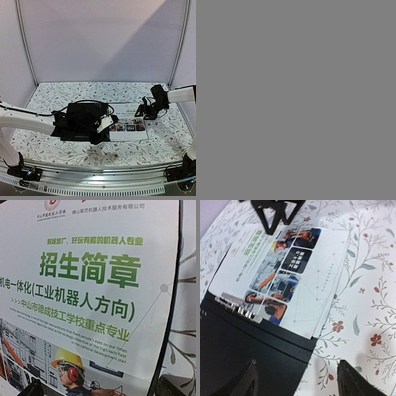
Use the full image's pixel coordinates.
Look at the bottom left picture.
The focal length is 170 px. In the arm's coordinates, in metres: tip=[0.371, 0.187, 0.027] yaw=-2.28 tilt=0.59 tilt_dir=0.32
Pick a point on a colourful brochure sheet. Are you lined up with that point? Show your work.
Colourful brochure sheet: at (86, 284)
Spot straight below the gripper: (110, 376)
Error right in the picture ≈ -0.017 m
Error up in the picture ≈ 0.062 m
Picture right, in the arm's axes = (cos(yaw), sin(yaw)) = (cos(-2.28), sin(-2.28)) = (-0.651, -0.759)
Picture up, in the arm's axes = (-sin(yaw), cos(yaw)) = (0.759, -0.651)
Move = error right × picture right + error up × picture up = -0.017 × (-0.651, -0.759) + 0.062 × (0.759, -0.651) = (0.058, -0.027) m
New position = tip + move = (0.371, 0.187) + (0.058, -0.027) = (0.429, 0.160) m
Distance to move = √(0.058² + (-0.027)²) = 0.064 m
Lined up (within 0.02 m)? 0.064 ≥ 0.02, so no
